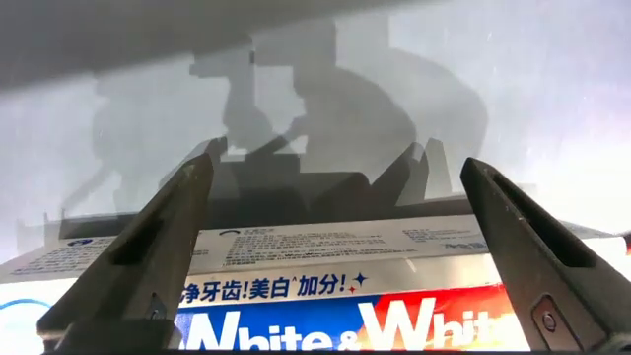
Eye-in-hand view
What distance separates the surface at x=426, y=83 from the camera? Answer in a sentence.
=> In this image, the depth of the surface at x=426, y=83 is roughly 15.6cm.
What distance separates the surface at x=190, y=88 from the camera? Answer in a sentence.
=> In this image, the depth of the surface at x=190, y=88 is roughly 14.8cm.
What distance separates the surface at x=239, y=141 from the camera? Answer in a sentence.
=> In this image, the depth of the surface at x=239, y=141 is roughly 15.4cm.
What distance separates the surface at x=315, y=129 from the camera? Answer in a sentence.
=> In this image, the depth of the surface at x=315, y=129 is roughly 15.6cm.
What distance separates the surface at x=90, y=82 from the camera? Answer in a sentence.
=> In this image, the depth of the surface at x=90, y=82 is roughly 14.4cm.
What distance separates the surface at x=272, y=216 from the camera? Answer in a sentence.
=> In this image, the depth of the surface at x=272, y=216 is roughly 16.2cm.
